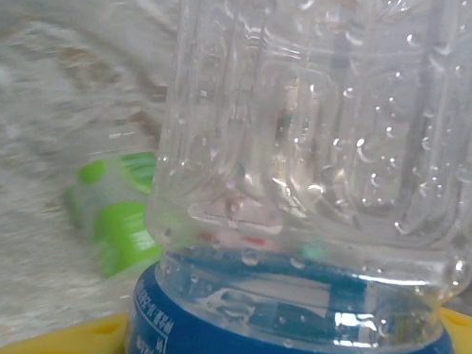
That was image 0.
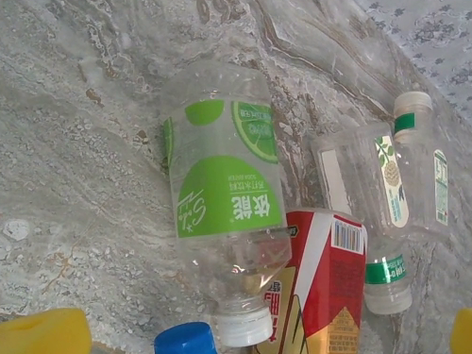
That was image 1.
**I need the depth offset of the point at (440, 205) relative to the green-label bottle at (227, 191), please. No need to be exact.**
Around 15 cm

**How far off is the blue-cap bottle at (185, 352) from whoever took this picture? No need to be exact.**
Around 18 cm

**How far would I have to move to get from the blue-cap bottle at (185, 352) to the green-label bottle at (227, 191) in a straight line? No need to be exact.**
Around 8 cm

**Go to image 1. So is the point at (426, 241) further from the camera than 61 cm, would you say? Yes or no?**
No

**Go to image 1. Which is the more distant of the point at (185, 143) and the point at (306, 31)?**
The point at (306, 31)

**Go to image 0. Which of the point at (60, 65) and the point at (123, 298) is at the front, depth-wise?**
The point at (123, 298)

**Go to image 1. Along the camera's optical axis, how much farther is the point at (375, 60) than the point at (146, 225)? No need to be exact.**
Around 21 cm

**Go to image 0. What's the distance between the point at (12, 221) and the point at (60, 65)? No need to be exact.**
Around 14 cm

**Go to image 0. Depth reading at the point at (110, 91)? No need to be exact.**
Around 34 cm

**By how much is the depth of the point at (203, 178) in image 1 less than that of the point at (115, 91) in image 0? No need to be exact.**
15 cm

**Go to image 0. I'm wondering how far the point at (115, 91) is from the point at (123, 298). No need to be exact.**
Around 18 cm

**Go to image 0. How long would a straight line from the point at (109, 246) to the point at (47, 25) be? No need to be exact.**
Around 21 cm

